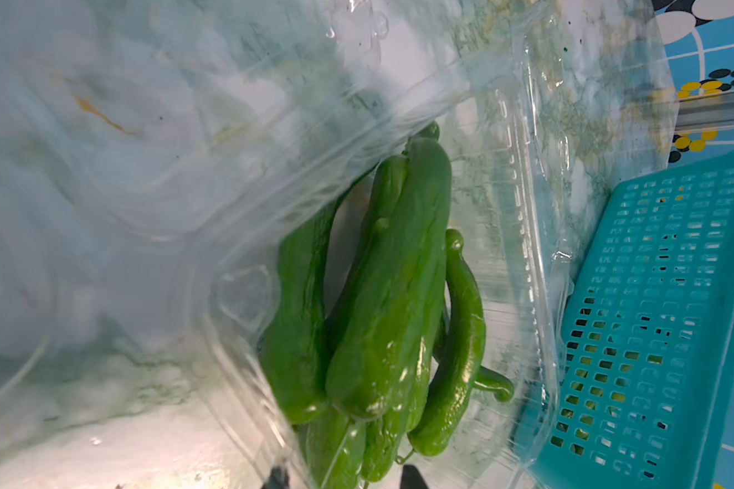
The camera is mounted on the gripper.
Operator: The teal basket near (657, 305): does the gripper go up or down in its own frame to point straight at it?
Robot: It's down.
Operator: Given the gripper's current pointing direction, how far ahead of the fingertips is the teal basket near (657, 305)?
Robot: The teal basket near (657, 305): 17.1 cm.
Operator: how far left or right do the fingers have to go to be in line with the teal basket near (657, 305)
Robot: Approximately 23.4 cm to the right.
